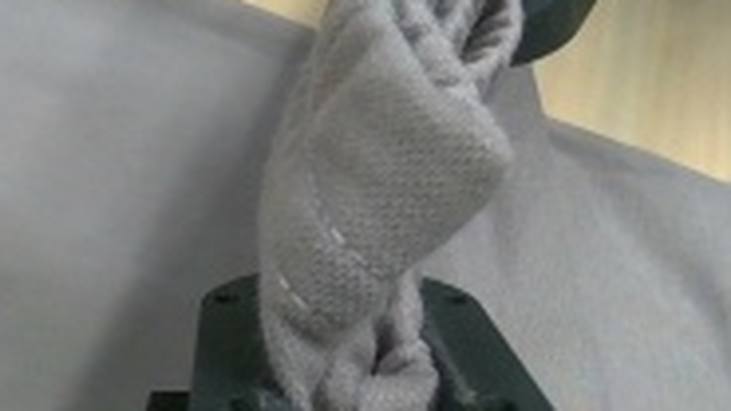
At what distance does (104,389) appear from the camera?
0.570ft

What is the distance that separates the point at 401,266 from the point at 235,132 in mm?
149

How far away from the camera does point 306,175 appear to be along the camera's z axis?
0.08 metres

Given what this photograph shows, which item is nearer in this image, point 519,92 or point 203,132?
point 203,132

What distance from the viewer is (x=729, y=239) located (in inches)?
9.46

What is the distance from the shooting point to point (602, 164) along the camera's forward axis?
0.809 ft

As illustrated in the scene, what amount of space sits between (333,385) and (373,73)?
1.19 inches

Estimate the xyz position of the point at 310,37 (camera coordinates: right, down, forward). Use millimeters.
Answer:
(-17, -48, 251)

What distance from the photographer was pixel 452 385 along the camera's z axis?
83mm

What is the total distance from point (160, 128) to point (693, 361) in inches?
5.64

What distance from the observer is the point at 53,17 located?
233 millimetres

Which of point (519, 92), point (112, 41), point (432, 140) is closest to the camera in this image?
point (432, 140)

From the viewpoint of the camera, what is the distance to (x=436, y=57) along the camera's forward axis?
3.26 inches

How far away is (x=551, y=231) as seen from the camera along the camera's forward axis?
0.23 metres

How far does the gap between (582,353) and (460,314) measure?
0.388 feet

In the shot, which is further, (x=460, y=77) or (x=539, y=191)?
(x=539, y=191)

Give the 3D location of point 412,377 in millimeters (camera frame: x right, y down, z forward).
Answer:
(5, 17, 86)

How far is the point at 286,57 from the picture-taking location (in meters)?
0.24

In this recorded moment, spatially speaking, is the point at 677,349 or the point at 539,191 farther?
the point at 539,191

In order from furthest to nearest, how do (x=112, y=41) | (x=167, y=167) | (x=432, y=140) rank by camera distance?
(x=112, y=41)
(x=167, y=167)
(x=432, y=140)

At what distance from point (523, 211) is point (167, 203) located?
0.09m

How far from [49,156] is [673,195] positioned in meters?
0.17

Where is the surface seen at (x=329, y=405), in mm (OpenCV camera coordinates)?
(-4, 20, 84)
